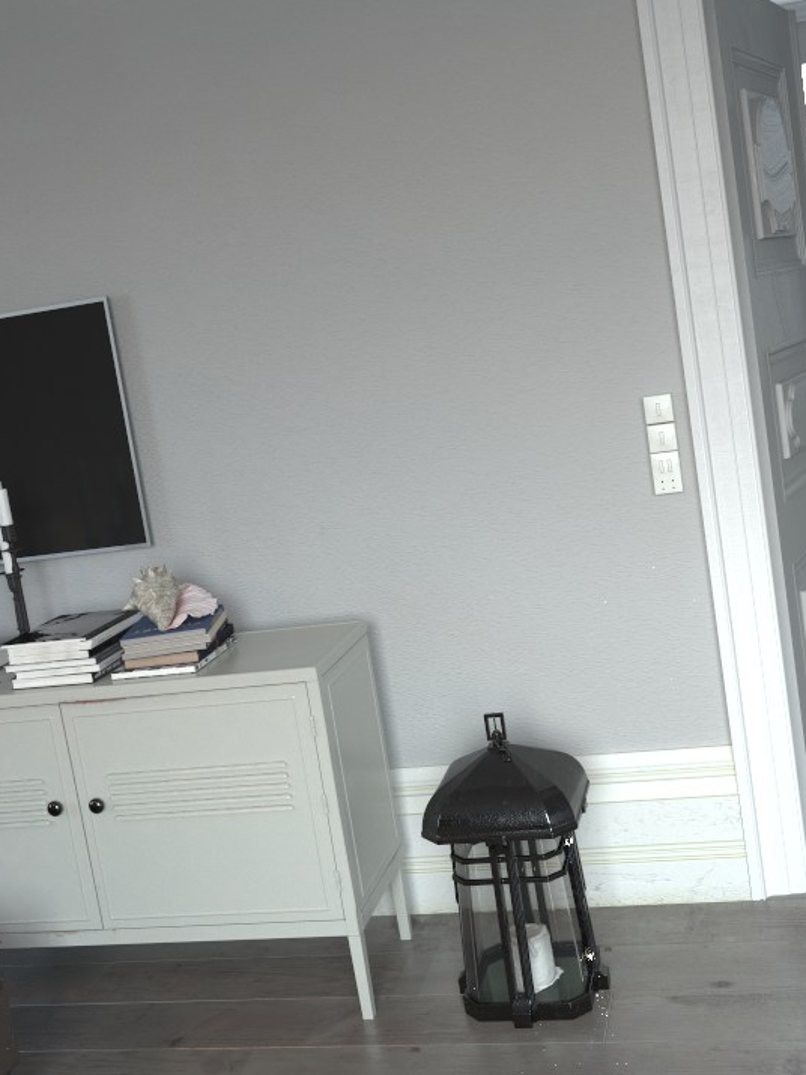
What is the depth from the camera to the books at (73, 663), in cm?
296.4
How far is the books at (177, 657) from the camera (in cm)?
292.7
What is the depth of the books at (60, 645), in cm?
296.1
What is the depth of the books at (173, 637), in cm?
290.5
